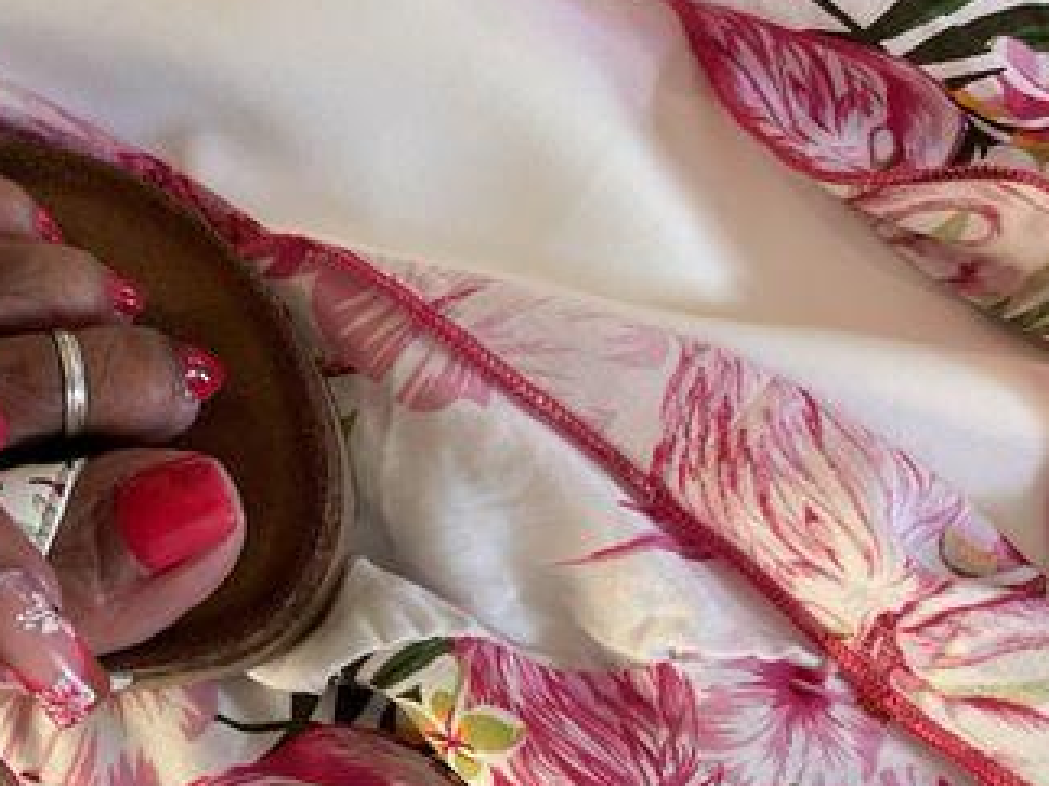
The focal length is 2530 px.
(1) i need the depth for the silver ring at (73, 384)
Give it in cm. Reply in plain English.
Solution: The range from the camera to the silver ring at (73, 384) is 43.2 cm.
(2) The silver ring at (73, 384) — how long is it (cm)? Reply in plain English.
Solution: A ruler laid along the silver ring at (73, 384) would read about 1.7 cm.
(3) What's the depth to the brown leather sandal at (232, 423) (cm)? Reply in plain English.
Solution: The brown leather sandal at (232, 423) lies at roughly 44.7 cm from the camera.
